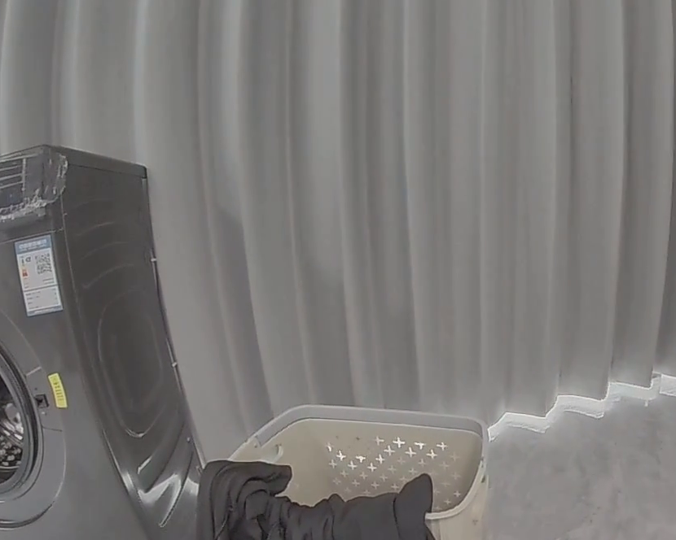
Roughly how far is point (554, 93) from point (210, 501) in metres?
1.20

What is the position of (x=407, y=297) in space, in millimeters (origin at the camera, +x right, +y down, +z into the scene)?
(180, 70, 1118)

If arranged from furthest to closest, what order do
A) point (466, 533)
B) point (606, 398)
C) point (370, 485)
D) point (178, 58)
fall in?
point (606, 398) > point (178, 58) > point (370, 485) > point (466, 533)

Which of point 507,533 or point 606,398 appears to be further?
point 606,398

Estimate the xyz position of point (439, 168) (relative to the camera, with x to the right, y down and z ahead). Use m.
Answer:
(0.251, -0.270, 1.095)

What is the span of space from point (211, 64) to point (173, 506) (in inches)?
39.13

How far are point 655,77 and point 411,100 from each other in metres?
0.82

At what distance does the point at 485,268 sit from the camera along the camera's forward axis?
43.51 inches

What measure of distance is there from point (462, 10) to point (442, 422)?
1026 millimetres

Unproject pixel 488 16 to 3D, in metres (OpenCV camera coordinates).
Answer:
(0.338, -0.684, 1.008)

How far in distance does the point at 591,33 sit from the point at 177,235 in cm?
127.4

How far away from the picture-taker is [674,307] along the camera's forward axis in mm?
1176

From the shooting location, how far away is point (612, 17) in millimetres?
1020

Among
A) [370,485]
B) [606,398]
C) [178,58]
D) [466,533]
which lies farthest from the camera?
[606,398]

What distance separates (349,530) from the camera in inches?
17.82

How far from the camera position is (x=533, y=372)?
1.18 m

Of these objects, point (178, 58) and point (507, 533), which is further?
point (178, 58)

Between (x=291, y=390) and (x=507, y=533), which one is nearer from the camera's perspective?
(x=507, y=533)

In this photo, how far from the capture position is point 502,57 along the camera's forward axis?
104.3 cm

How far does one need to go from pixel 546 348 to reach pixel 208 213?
1013 millimetres

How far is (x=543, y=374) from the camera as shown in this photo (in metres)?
1.16

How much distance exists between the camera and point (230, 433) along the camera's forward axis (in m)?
1.15

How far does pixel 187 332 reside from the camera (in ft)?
3.56
